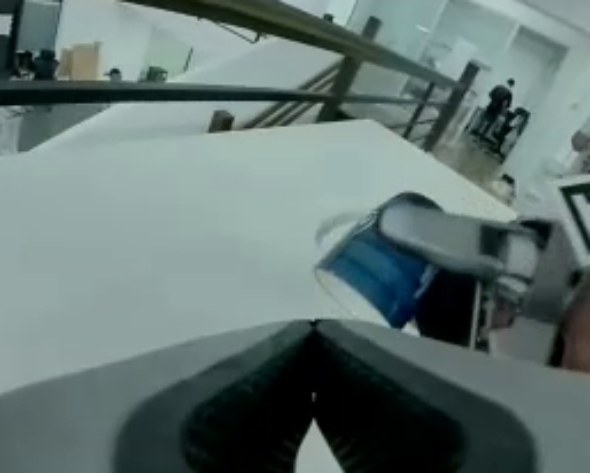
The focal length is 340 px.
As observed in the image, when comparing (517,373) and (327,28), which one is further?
(327,28)

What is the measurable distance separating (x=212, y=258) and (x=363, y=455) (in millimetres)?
306

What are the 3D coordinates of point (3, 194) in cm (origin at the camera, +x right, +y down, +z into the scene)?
(-30.3, -3.0, 30.3)

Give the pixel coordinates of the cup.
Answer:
(377, 267)

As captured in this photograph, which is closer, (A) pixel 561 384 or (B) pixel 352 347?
(A) pixel 561 384

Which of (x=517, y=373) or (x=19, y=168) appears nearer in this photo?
(x=517, y=373)

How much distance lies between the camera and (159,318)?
30.0 centimetres

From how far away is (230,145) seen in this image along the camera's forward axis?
59.6cm

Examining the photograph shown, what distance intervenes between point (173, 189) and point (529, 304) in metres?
0.403

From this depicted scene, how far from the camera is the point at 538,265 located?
7.86 inches

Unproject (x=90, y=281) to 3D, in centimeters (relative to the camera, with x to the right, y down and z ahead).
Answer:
(-18.2, 4.6, 29.3)

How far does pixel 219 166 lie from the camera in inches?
20.69

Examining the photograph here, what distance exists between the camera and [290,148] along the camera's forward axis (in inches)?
27.32

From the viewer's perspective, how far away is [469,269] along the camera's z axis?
21.4 centimetres

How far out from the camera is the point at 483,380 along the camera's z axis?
2.94 inches

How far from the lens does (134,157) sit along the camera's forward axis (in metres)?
0.450

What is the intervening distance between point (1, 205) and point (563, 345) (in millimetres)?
491

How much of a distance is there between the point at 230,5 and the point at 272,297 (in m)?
0.533
